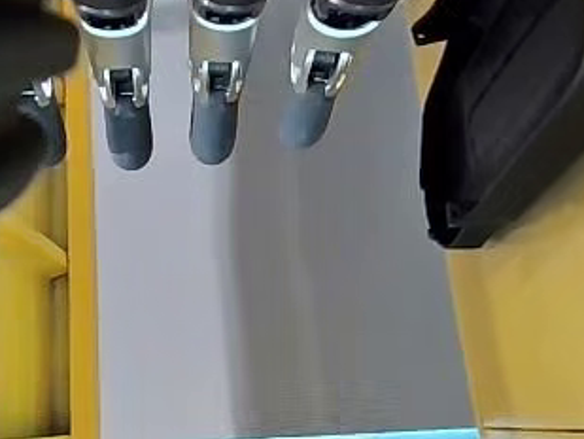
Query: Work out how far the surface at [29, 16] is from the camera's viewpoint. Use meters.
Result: 0.061 meters.
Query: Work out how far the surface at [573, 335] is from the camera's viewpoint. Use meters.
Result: 0.333 meters.
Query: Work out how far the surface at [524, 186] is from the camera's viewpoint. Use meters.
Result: 0.320 meters.
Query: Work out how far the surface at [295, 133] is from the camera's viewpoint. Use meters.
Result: 0.180 meters.
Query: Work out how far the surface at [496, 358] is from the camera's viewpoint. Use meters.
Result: 0.437 meters.
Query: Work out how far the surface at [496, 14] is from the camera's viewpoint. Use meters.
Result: 0.369 meters.
